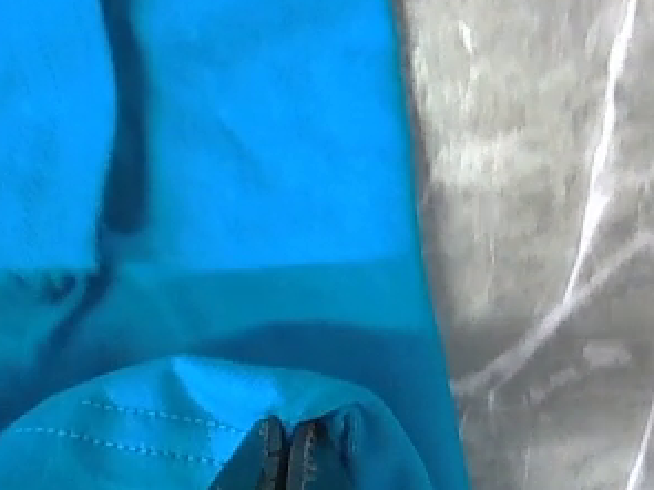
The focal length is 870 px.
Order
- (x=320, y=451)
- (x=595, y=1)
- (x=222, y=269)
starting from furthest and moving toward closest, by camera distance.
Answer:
(x=222, y=269) > (x=595, y=1) > (x=320, y=451)

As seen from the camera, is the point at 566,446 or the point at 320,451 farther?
the point at 566,446

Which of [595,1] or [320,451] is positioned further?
[595,1]

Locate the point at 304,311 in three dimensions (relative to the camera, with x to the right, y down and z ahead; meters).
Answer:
(-0.005, 0.014, 0.181)

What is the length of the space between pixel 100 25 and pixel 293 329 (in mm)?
72

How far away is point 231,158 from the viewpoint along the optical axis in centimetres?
18.1

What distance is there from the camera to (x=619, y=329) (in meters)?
0.17

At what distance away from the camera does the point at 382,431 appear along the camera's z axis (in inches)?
6.03

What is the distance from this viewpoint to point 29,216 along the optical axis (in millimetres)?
191

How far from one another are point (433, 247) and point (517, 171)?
0.02 metres

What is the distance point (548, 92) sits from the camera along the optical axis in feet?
0.56

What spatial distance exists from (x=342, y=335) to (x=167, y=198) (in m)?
0.05

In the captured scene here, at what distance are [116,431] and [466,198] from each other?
86 millimetres

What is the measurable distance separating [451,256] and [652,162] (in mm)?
42

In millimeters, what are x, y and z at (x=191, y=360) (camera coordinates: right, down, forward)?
(-27, 23, 170)

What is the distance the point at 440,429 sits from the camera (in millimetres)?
178

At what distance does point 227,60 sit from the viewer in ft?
0.58

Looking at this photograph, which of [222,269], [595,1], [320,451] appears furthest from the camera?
[222,269]

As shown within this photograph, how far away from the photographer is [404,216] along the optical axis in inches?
6.86

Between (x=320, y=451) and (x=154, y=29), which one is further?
(x=154, y=29)

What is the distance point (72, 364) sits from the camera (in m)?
0.20

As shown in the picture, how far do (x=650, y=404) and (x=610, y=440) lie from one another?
1.1 cm

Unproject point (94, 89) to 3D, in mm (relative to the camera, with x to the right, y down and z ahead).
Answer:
(-48, -31, 182)
